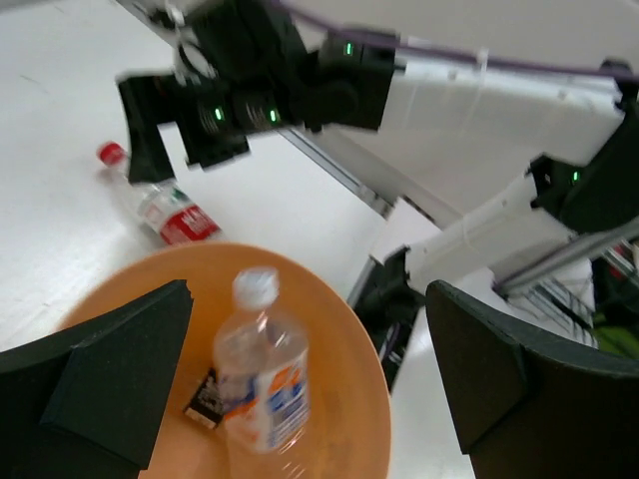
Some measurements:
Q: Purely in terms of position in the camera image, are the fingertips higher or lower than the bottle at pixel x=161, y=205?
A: Lower.
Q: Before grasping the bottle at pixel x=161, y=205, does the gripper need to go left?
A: Yep
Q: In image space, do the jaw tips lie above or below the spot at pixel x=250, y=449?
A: Above.
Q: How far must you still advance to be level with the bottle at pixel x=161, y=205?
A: Roughly 27.2 cm.
